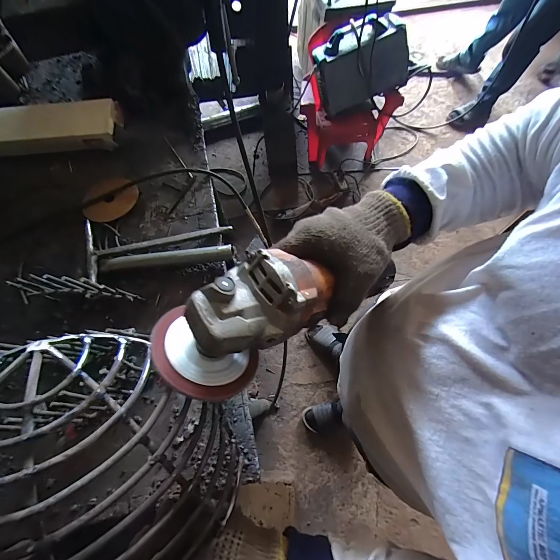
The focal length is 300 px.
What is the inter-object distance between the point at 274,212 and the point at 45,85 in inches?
39.56

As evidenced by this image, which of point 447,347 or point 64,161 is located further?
point 64,161

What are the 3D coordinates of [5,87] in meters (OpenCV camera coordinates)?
(-0.524, -0.368, 0.565)

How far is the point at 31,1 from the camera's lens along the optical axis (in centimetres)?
48.1

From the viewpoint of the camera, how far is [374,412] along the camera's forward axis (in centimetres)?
29.6

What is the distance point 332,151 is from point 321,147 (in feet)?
0.25

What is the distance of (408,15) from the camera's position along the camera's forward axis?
1.83 meters

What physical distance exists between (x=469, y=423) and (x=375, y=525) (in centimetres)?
114.0

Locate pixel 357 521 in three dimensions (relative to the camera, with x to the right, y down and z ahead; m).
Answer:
(0.278, 0.867, 1.063)

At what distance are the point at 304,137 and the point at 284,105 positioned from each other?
0.26 meters

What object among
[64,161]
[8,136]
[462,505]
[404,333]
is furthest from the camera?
[64,161]

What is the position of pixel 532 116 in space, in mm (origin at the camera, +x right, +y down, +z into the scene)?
(235, -151, 274)

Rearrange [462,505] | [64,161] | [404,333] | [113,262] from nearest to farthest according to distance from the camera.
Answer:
[462,505] < [404,333] < [113,262] < [64,161]

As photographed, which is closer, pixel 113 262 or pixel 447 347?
pixel 447 347

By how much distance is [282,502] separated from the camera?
38.81 inches

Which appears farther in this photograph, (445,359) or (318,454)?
(318,454)

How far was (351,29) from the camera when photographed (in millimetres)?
1182

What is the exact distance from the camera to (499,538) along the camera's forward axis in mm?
188

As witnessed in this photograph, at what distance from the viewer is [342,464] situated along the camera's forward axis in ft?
3.72

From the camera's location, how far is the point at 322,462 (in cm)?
113.7

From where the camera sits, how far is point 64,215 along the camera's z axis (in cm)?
49.7

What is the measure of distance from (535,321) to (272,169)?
148.3cm

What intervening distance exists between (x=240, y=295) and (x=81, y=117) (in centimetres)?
50.7
